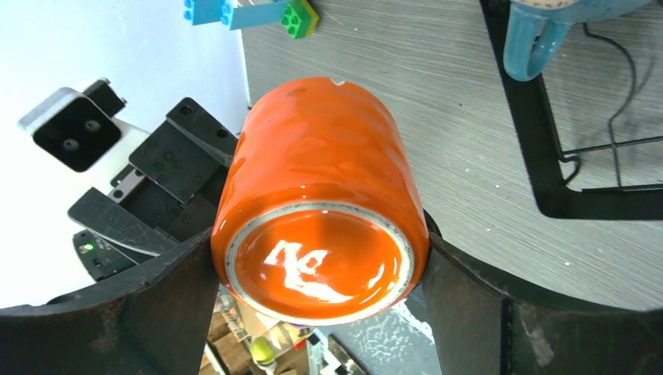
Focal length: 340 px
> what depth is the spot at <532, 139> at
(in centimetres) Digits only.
24.3
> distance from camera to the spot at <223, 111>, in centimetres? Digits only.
74.4
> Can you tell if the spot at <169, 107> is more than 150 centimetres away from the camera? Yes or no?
no
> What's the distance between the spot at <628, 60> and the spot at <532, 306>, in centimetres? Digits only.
24.5
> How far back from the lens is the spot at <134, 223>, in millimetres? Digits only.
206
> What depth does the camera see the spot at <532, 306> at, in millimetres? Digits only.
61
